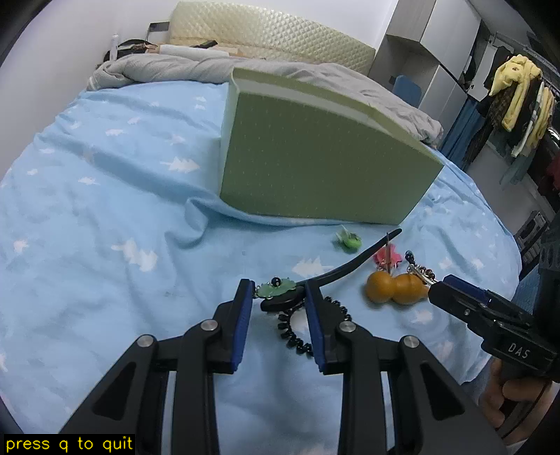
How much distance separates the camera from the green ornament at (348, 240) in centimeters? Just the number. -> 20.1
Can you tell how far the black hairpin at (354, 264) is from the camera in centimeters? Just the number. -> 15.7
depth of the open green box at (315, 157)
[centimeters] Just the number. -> 16.6
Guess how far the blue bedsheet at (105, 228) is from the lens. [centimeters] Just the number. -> 13.8
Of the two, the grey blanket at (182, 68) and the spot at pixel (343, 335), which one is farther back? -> grey blanket at (182, 68)
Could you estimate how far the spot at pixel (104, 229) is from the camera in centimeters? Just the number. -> 13.7
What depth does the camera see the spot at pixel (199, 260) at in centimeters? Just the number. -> 15.3
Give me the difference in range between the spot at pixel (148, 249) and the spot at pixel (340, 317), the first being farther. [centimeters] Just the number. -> 5.1
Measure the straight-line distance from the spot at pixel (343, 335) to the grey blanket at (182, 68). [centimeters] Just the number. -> 73.3
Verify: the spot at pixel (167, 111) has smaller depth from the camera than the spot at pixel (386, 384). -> no
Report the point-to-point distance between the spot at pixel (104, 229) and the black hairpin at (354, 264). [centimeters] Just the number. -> 20.8
